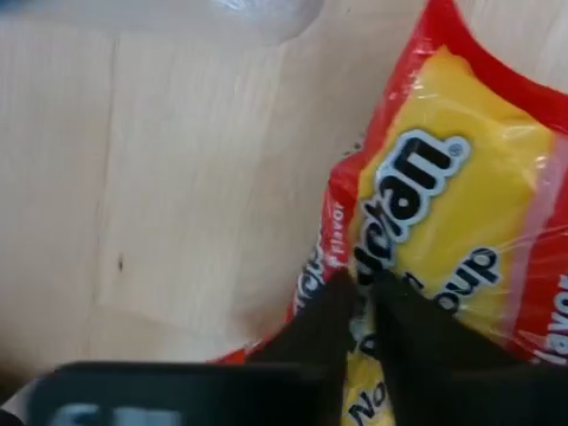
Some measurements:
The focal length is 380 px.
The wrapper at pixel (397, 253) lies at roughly 8.5 cm from the camera.
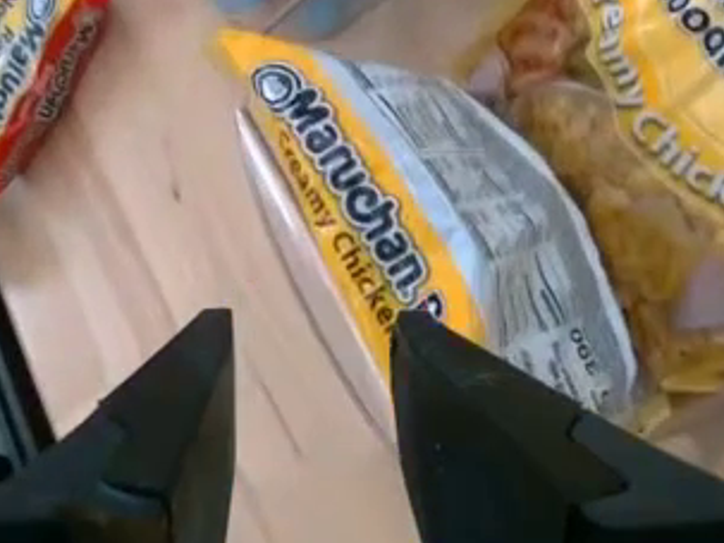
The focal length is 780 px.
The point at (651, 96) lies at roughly 21.6 cm from the camera.
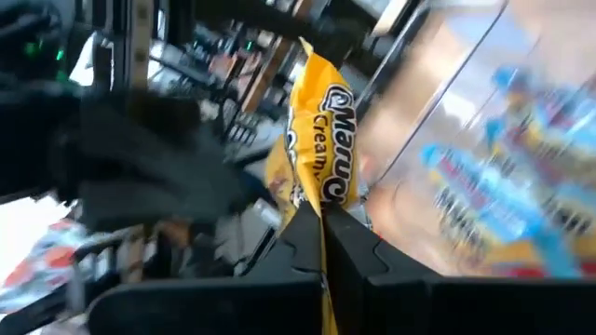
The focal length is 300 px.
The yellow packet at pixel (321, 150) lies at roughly 11.0 cm from the camera.
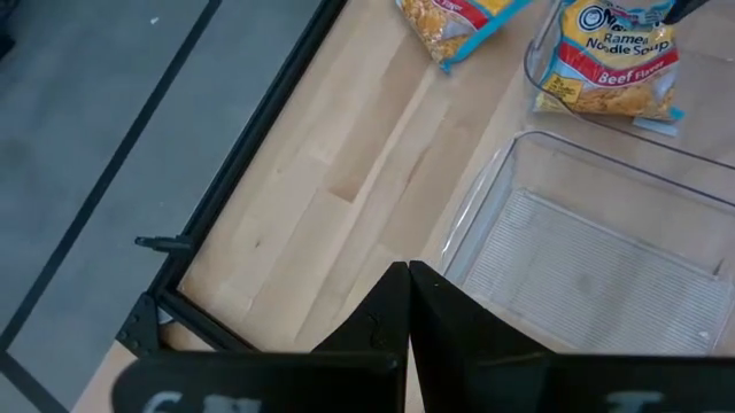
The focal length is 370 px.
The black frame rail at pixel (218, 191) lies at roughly 43.9 cm from the camera.
